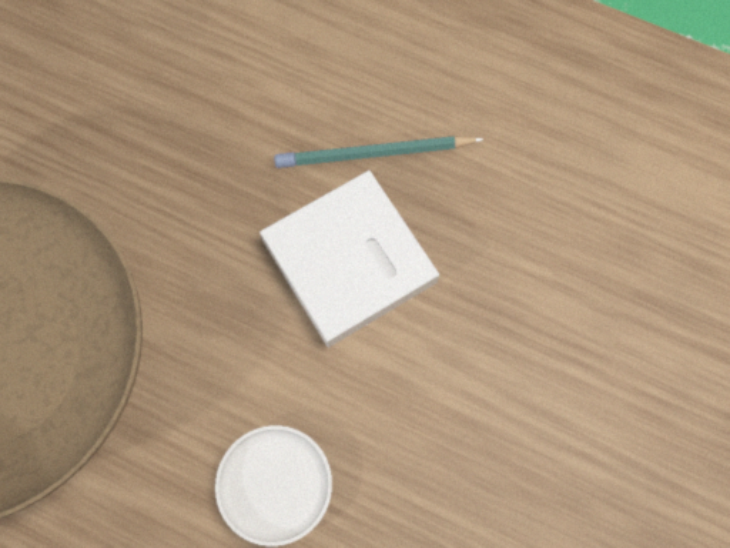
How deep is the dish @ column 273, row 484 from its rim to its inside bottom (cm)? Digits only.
0.6

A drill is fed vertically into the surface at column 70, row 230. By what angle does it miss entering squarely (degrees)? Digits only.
47

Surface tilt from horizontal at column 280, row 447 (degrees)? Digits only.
1

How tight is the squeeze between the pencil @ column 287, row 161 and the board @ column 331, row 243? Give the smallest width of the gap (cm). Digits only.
1.1

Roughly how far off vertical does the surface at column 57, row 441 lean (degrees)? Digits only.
60

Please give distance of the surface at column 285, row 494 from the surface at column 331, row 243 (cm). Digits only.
11.9

